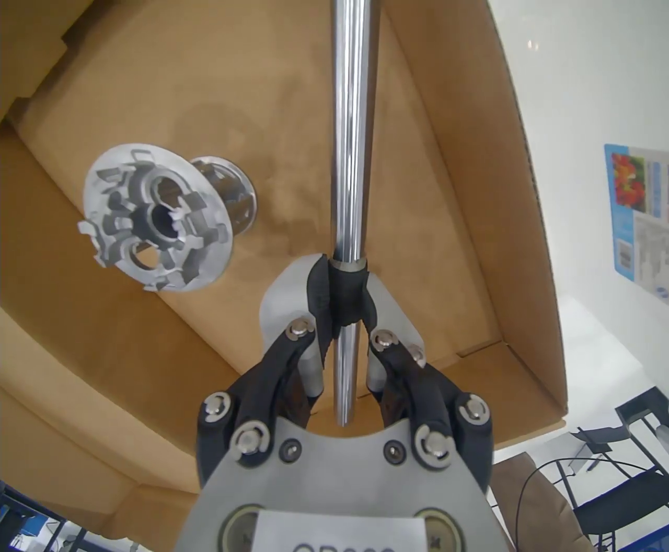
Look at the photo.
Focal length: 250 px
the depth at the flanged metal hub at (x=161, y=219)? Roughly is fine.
That's 89 millimeters.
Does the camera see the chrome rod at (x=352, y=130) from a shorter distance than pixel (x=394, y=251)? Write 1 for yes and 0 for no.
1
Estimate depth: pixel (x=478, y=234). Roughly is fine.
That's 137 millimeters.
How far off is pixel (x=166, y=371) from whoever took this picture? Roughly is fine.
Approximately 151 millimeters.
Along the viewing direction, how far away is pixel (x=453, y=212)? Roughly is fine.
Roughly 139 millimeters.
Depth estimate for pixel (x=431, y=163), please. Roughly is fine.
I'd say 127 millimeters.
